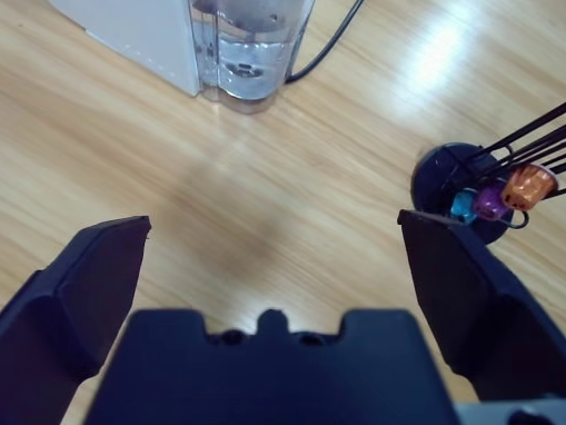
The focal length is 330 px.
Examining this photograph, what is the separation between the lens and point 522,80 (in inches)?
15.77

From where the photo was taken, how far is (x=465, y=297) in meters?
0.082

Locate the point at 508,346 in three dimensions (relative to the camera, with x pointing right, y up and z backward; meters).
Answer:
(0.050, -0.030, -0.072)

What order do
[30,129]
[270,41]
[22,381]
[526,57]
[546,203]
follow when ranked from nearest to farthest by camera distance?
[22,381], [270,41], [30,129], [546,203], [526,57]

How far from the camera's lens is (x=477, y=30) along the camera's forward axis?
0.407m

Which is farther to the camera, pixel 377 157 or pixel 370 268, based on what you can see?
pixel 377 157

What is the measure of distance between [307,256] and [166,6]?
0.224 m

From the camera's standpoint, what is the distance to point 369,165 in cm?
34.4

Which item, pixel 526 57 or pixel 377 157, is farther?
pixel 526 57

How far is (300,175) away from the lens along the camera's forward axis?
329mm

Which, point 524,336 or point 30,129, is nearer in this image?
point 524,336

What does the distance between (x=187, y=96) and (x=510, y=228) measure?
358 millimetres

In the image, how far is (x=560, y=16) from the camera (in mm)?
437

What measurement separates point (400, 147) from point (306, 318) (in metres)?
0.202

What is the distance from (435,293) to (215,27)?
223mm

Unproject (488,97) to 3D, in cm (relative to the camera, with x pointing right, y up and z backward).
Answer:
(23.1, 12.9, -38.7)

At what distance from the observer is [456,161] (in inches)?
13.69

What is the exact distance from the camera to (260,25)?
224mm

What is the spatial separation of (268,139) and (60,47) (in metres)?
0.218

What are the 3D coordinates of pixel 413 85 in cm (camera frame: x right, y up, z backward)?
(14.1, 13.8, -37.5)

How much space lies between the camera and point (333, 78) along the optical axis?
360mm

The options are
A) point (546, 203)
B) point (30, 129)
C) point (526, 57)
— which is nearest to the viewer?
point (30, 129)

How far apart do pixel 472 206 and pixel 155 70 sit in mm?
317
